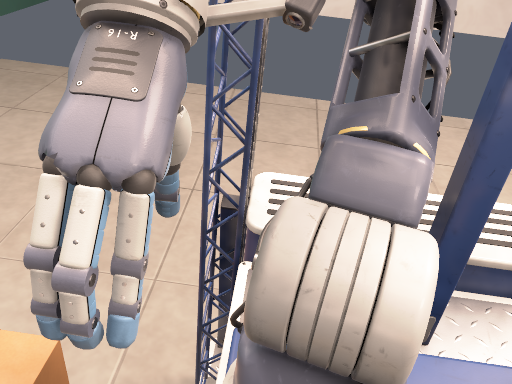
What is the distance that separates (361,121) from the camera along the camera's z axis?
35.0cm

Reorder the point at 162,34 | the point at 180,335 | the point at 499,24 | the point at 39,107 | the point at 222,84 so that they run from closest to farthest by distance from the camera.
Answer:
1. the point at 162,34
2. the point at 222,84
3. the point at 180,335
4. the point at 39,107
5. the point at 499,24

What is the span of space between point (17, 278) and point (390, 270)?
4.969 ft

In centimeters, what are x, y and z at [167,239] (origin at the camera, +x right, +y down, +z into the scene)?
(-34.6, 18.6, 172.4)

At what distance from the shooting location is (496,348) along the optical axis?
536mm

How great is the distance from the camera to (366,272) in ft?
0.899

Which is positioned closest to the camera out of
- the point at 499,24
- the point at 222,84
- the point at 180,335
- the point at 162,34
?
the point at 162,34

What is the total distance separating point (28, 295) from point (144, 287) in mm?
363

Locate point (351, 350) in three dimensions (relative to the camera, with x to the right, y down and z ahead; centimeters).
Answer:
(6.0, 9.9, 27.5)

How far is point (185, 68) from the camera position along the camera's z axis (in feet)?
0.717

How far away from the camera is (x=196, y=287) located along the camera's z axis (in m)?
1.524

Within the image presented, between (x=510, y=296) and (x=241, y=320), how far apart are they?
38.5 cm

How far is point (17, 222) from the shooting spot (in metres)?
1.722

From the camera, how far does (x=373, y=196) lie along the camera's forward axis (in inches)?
12.84

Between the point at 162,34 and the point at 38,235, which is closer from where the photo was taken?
the point at 38,235

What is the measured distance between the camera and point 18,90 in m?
2.806

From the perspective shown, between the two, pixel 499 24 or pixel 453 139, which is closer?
pixel 453 139

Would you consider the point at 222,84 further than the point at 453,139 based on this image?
No

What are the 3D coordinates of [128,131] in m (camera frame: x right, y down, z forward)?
(-0.053, -0.025, 0.182)

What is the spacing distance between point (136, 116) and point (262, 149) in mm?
2274

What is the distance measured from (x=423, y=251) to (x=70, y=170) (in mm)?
215

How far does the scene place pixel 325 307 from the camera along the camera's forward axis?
27.4 cm

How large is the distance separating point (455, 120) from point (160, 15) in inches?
129.31
